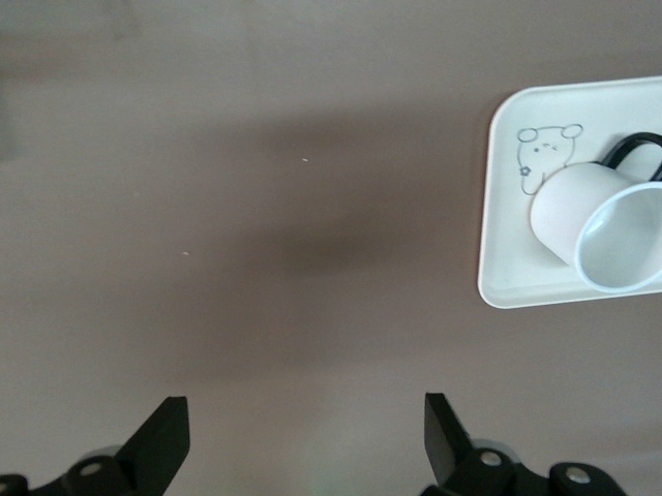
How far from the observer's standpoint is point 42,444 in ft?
1.562

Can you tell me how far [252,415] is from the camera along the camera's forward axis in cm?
47.8

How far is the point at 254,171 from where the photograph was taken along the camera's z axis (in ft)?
1.162

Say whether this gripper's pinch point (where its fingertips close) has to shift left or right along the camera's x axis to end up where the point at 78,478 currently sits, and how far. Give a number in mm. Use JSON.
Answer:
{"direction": "left", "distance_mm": 53}

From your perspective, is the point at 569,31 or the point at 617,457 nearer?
the point at 569,31

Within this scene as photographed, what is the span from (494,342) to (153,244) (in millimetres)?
379

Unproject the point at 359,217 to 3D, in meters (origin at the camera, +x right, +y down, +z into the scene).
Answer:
(0.024, -0.033, 0.380)

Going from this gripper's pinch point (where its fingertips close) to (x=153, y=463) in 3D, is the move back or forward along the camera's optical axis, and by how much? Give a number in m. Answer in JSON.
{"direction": "back", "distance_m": 0.044}

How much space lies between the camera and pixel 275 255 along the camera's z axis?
1.280 feet

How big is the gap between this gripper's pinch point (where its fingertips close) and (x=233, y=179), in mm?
244

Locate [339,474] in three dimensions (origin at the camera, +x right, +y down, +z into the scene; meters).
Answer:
(0.007, 0.299, 0.535)

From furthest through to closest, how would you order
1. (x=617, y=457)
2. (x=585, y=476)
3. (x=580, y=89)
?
1. (x=617, y=457)
2. (x=580, y=89)
3. (x=585, y=476)

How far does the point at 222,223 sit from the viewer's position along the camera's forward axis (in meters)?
0.373

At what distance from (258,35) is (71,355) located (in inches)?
14.76

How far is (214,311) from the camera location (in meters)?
0.413

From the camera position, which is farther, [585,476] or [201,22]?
[201,22]

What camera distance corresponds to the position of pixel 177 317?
1.354 feet

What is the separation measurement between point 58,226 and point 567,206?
1.471 feet

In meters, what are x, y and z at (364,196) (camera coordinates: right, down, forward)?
(0.028, -0.051, 0.371)

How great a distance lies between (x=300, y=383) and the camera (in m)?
0.461

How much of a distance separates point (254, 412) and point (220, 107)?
344 mm

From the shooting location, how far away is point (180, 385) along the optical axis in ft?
1.480

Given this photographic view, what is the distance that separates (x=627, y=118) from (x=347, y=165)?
0.254 metres

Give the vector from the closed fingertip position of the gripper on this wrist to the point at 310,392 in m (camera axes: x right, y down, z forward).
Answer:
(-0.017, 0.101, 0.304)

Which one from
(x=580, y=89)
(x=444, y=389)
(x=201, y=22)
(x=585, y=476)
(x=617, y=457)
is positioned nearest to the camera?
(x=585, y=476)

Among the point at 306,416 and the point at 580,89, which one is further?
the point at 306,416

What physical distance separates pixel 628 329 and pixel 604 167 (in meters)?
0.222
